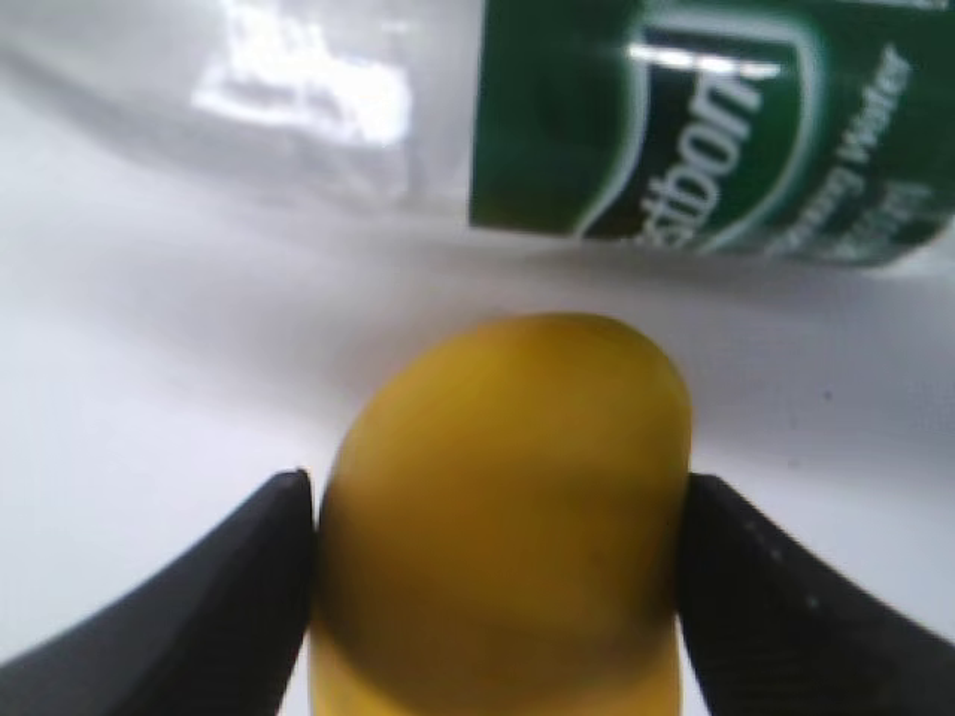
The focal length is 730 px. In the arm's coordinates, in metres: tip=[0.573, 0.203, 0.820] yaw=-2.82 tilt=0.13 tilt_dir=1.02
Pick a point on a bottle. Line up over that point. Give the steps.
Bottle: at (764, 127)
Going straight down, the gripper lands at: (491, 526)
Gap right in the image: about 0.029 m
Gap up in the image: about 0.066 m
Image right, in the arm's axes = (cos(yaw), sin(yaw)) = (cos(-2.82), sin(-2.82)) = (-0.949, -0.316)
Image up, in the arm's axes = (-sin(yaw), cos(yaw)) = (0.316, -0.949)
Move = gap right * image right + gap up * image up = 0.029 * (-0.949, -0.316) + 0.066 * (0.316, -0.949) = (-0.007, -0.072) m
Target = tip + move = (0.573, 0.203) + (-0.007, -0.072) = (0.566, 0.131) m
Length of the move = sqrt((-0.007)^2 + (-0.072)^2) = 0.072 m
Lined up already (within 0.02 m)? 0.072 >= 0.02, so no
